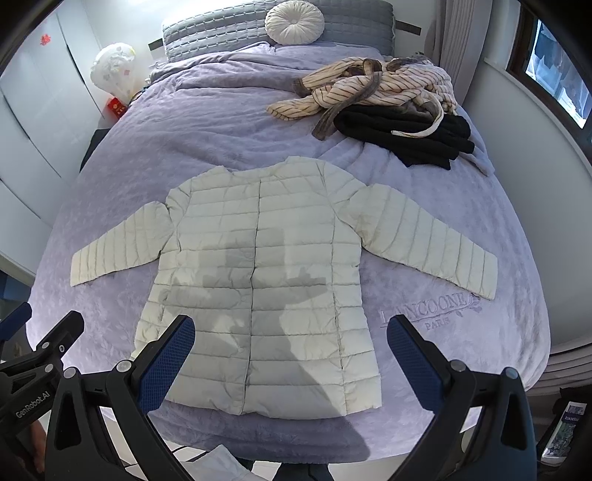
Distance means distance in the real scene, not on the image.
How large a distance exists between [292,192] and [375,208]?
6.96 inches

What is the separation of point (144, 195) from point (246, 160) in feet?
1.041

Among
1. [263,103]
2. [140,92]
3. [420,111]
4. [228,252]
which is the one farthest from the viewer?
[140,92]

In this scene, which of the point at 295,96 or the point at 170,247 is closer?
the point at 170,247

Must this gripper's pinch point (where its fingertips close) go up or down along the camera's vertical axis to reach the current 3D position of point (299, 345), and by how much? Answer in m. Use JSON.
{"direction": "down", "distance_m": 0.104}

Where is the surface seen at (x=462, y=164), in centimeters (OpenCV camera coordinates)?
(57.2, -28.6, 53.9)

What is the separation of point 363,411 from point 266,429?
0.148 metres

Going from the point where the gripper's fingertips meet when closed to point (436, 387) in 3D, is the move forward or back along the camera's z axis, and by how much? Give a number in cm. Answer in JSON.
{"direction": "back", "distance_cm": 7.0}

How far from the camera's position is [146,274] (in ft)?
1.312

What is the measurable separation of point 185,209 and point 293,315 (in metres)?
0.342

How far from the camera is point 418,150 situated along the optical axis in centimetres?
53.7

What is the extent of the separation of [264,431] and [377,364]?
19.6 centimetres

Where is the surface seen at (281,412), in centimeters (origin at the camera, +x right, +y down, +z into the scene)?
(-1.0, 22.6, 25.9)

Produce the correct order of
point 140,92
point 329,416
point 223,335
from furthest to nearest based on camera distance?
1. point 140,92
2. point 223,335
3. point 329,416

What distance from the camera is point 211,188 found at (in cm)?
51.0

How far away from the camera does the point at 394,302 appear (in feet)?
1.244

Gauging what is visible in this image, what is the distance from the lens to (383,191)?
452 mm

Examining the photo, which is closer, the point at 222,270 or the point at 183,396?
the point at 183,396

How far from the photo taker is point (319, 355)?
30.4 cm

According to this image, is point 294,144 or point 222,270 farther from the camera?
point 294,144

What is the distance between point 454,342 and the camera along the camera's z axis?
1.030 feet

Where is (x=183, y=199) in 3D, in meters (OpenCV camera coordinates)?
(-0.252, -0.124, 0.497)

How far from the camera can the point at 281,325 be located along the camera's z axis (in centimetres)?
33.8

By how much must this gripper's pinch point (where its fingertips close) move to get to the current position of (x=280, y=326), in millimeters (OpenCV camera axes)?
(-13, 79, 208)

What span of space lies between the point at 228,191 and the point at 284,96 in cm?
59.4

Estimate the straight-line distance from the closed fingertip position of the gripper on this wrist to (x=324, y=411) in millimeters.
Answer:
226

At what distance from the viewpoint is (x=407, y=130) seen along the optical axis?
529 millimetres
